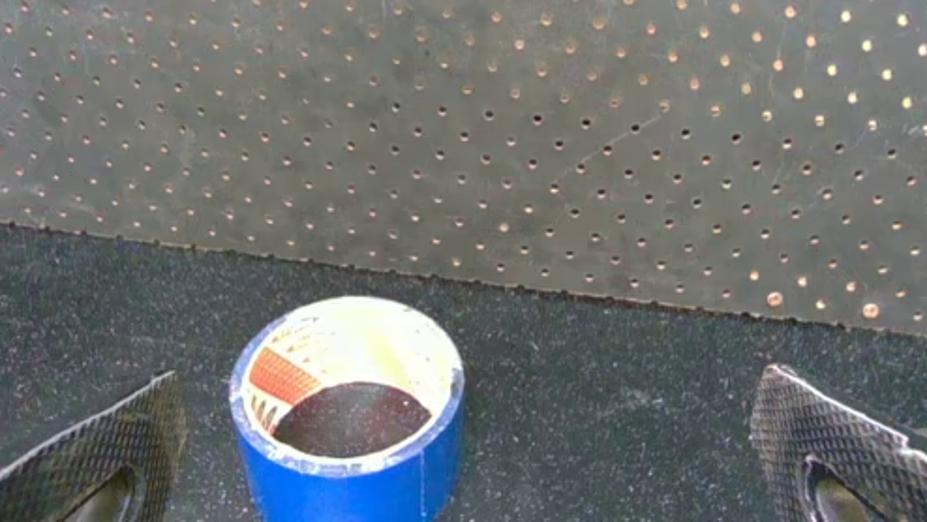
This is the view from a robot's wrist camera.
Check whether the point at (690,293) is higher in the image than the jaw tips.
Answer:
Yes.
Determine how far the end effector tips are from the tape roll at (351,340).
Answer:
19.4 centimeters.
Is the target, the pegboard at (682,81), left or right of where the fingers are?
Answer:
Right.
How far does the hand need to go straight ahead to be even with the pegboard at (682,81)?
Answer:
23.1 centimeters.
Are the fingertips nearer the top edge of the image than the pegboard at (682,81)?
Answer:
No.
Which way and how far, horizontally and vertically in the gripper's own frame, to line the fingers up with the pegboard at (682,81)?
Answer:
Right: 10.3 centimeters; down: 2.6 centimeters.
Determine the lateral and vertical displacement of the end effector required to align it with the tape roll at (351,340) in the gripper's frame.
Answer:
Left: 5.8 centimeters; down: 12.1 centimeters.
